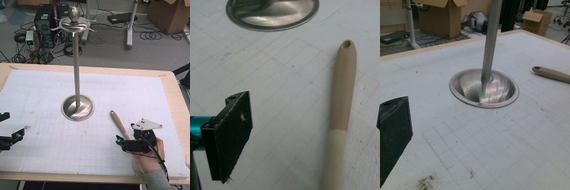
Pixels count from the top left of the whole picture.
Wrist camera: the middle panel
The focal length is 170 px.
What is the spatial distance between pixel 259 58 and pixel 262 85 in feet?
0.141

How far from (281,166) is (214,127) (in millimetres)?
91

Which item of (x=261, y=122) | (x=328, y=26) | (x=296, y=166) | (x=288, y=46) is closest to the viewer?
(x=296, y=166)

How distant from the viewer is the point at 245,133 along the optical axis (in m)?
0.090

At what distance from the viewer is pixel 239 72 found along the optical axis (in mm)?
201

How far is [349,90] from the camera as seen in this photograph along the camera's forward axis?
17.0cm

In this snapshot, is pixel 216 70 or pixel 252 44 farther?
pixel 252 44

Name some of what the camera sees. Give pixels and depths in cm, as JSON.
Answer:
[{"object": "wooden utensil handle", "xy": [343, 98], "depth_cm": 16.5}]

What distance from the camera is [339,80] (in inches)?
6.93

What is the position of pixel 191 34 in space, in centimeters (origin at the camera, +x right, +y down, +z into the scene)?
(-12.9, -8.4, 24.5)

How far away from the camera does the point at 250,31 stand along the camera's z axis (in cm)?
24.4

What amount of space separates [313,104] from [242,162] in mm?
84

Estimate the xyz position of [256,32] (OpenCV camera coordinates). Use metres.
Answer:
(-0.039, -0.088, 0.242)

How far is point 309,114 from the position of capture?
166 millimetres

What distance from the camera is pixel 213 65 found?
0.209 m

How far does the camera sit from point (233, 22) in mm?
258

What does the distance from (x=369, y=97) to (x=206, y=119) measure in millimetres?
154

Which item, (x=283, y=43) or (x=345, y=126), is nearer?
(x=345, y=126)
